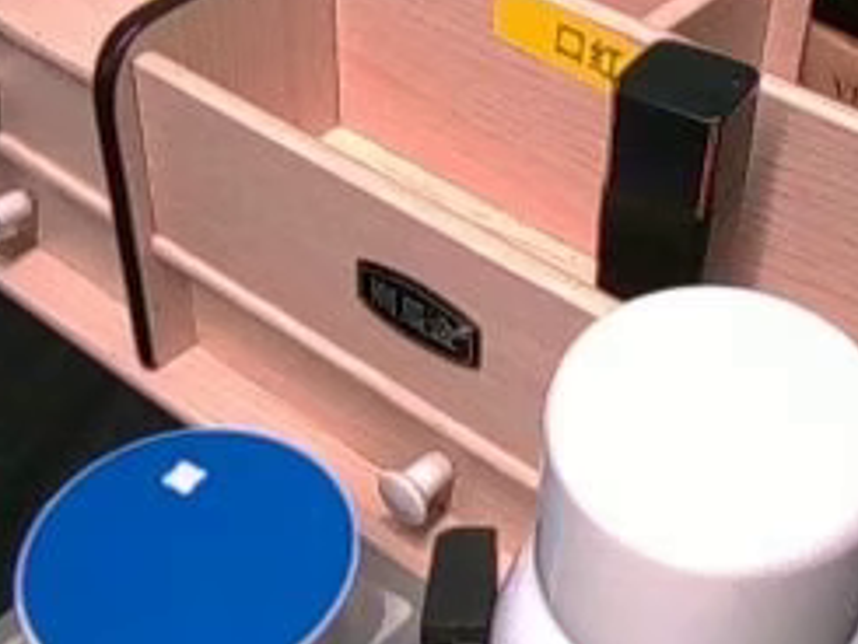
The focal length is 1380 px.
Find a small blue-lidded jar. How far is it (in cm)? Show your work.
Pixel: (187, 572)
Edges: (15, 602), (348, 602)
Size in pixels = 348 − 15 = 333 px
True size ≈ 5.1 cm
Depth = focal length × true size / size in pixels = 1380 × 5.1 / 333 = 21.1 cm
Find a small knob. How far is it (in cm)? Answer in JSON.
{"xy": [414, 491], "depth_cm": 27.3}
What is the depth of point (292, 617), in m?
0.213
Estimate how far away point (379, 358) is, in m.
0.268
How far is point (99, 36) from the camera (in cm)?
29.5
